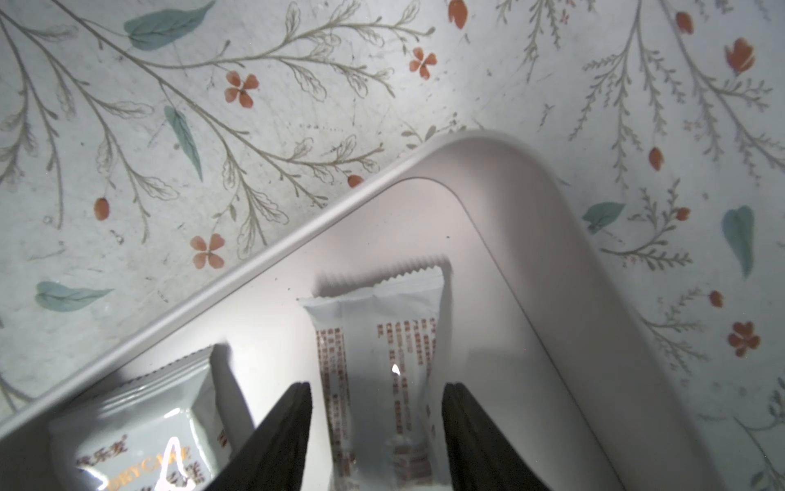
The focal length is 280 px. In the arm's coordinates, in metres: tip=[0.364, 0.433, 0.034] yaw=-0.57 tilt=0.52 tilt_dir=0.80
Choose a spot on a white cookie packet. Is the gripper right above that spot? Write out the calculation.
White cookie packet: pixel (382, 339)
Going straight down, the gripper lands at: (381, 391)
Offset right in the image: about 0.001 m
Offset up in the image: about 0.017 m
Image right, in the arm's axes = (cos(yaw), sin(yaw)) = (cos(-0.57), sin(-0.57)) = (0.842, -0.540)
Image up, in the arm's axes = (-sin(yaw), cos(yaw)) = (0.540, 0.842)
Move = offset right * image right + offset up * image up = 0.001 * (0.842, -0.540) + 0.017 * (0.540, 0.842) = (0.010, 0.014) m
Target = tip + move = (0.364, 0.433) + (0.010, 0.014) = (0.374, 0.447) m
Distance to move = sqrt(0.010^2 + 0.014^2) = 0.017 m
Lined up (within 0.02 m)? 0.017 < 0.02, so yes
